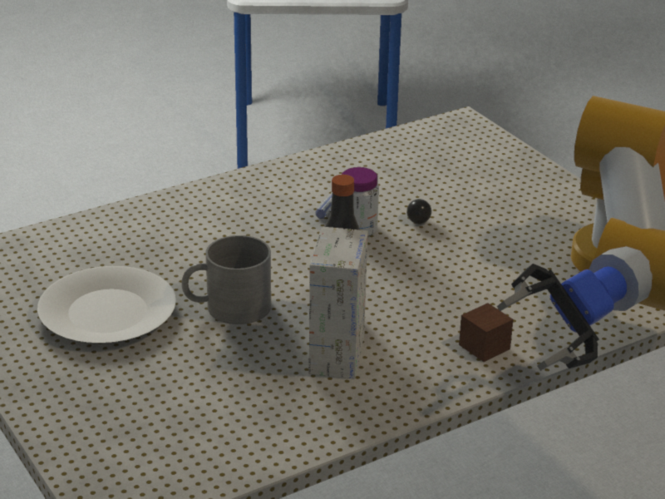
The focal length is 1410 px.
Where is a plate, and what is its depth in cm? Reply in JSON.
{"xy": [106, 303], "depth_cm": 203.2}
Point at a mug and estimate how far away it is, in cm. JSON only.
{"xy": [235, 285], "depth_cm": 196.6}
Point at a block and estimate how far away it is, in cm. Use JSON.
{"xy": [485, 332], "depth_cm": 190.8}
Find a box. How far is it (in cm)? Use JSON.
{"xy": [337, 302], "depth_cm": 183.5}
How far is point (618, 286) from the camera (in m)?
1.828
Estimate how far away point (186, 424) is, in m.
1.809
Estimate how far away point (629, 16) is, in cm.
455.8
